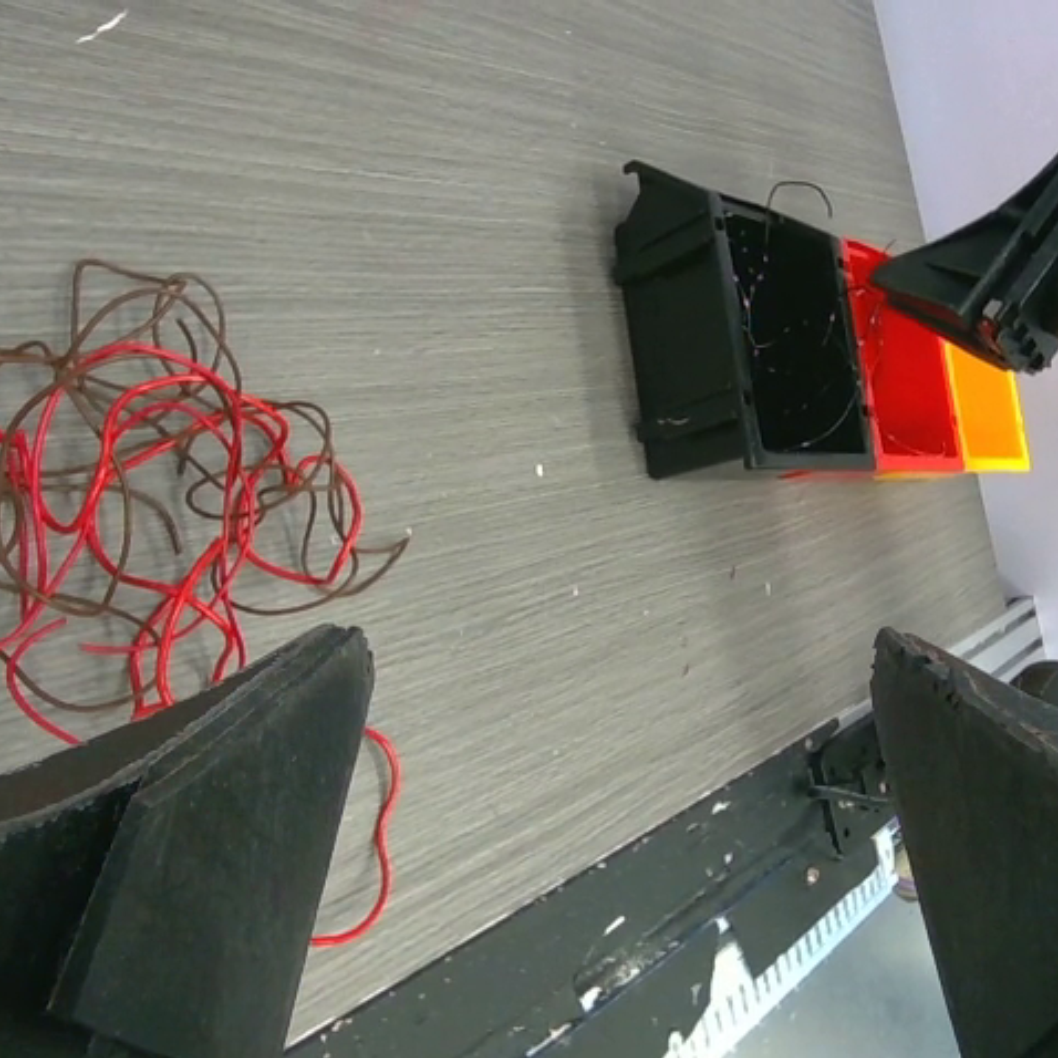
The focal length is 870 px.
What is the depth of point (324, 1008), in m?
0.315
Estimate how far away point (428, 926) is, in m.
0.349
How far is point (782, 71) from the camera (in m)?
0.650
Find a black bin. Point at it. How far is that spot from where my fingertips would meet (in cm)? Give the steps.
Where the fingertips would meet: pixel (617, 643), depth ≈ 14.9 cm
Black bin: pixel (731, 286), depth ≈ 42.7 cm
Ahead = object depth − fingertip depth = 42.7 − 14.9 = 27.8 cm
Right of the fingertips ≈ 5.0 cm
Down from the fingertips ≈ -14.1 cm
Distance = √(ahead² + right² + down²) = √(27.8² + 5.0² + (-14.1)²) = 31.6 cm
